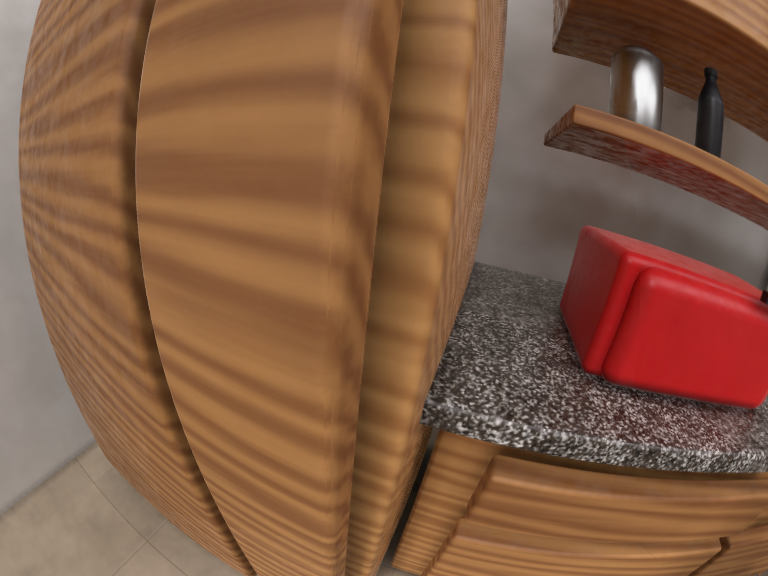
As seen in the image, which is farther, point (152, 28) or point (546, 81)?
point (546, 81)

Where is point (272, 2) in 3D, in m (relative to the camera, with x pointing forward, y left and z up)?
(0.129, 0.064, 0.165)

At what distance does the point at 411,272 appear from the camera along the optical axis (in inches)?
9.97

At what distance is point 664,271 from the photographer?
14.84 inches

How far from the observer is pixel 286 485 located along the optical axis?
0.889ft

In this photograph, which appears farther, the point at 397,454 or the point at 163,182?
the point at 397,454

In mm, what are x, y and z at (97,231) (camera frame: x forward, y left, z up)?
(265, 324, 64)

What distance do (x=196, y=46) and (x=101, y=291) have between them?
12.53 inches

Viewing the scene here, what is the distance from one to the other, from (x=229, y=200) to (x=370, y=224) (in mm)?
90

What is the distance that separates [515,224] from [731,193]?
80.8 centimetres

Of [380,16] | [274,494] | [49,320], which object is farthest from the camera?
[49,320]

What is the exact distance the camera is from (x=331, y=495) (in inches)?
10.17

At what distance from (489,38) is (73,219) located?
576mm

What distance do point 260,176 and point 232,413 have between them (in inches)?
8.19

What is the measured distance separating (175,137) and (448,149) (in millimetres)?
197

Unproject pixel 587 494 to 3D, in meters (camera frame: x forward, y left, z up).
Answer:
(0.377, -0.326, -0.331)

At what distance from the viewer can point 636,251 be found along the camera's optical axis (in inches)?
16.42

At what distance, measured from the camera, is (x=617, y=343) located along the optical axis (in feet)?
1.42

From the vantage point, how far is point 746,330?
1.018 ft

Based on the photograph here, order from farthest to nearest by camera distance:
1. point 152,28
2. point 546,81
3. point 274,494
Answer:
point 546,81
point 274,494
point 152,28

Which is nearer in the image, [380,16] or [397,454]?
[380,16]

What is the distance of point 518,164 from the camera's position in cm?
109.2

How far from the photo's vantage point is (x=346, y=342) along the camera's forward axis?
201mm
